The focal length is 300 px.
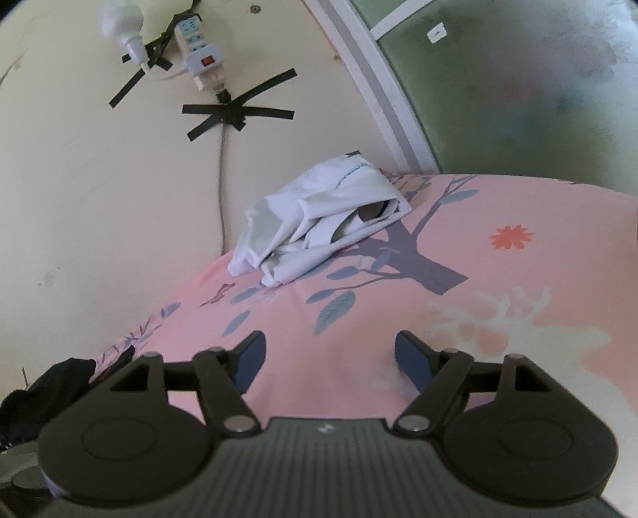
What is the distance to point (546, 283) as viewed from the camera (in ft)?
0.466

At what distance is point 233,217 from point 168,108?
10.40 inches

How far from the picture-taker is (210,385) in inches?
2.79

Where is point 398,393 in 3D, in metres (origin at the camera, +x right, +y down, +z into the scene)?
(0.037, 0.065, 0.141)

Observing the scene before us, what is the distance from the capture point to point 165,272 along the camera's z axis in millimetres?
540

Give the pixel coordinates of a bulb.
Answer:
(123, 20)

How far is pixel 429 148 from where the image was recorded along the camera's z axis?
20.28 inches

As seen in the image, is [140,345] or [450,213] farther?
[140,345]

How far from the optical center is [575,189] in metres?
0.192

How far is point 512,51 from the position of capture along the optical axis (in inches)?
9.38

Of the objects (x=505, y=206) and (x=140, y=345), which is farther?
(x=140, y=345)

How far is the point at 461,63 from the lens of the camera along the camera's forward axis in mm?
322

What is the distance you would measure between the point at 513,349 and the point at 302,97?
1.904ft

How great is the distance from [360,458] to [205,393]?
0.043 meters

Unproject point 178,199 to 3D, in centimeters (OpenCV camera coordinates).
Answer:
(-28.8, -13.0, 51.3)

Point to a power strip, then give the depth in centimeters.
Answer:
[201, 59], 39.2 centimeters

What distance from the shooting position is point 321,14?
456 millimetres

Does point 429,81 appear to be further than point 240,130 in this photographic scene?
No

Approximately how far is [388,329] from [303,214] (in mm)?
207
